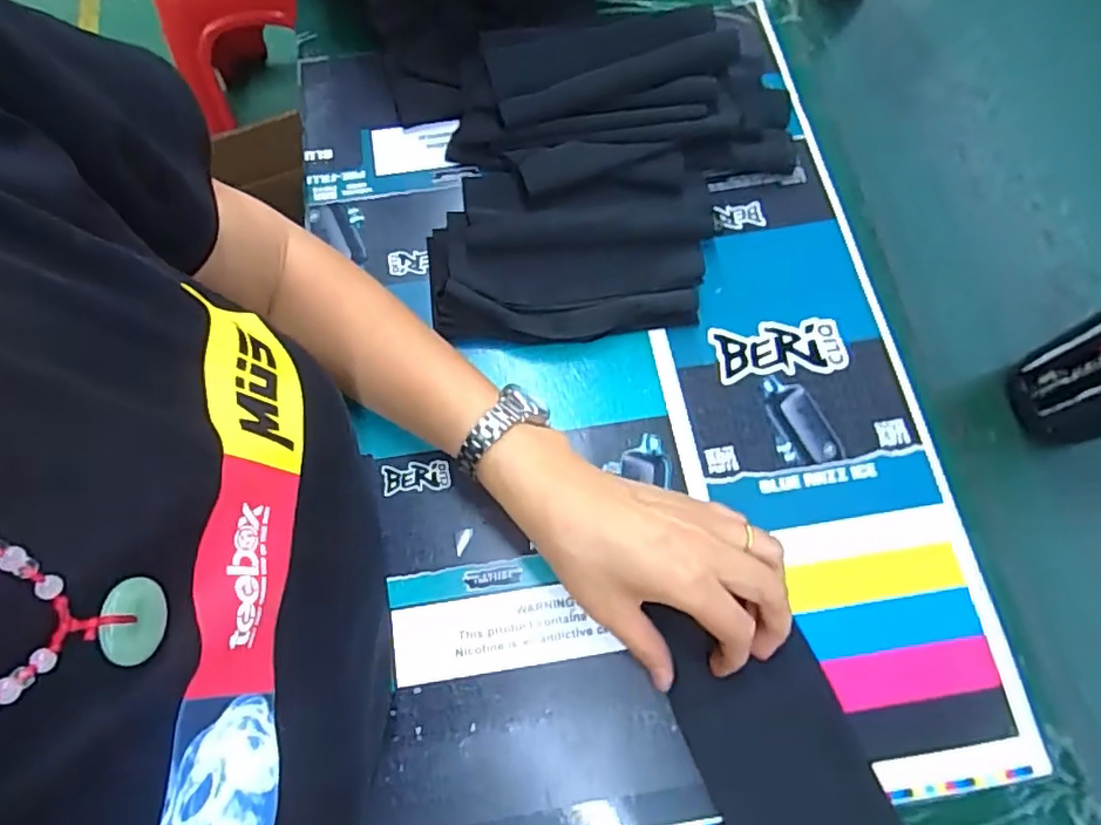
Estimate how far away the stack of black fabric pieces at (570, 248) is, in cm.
44.4
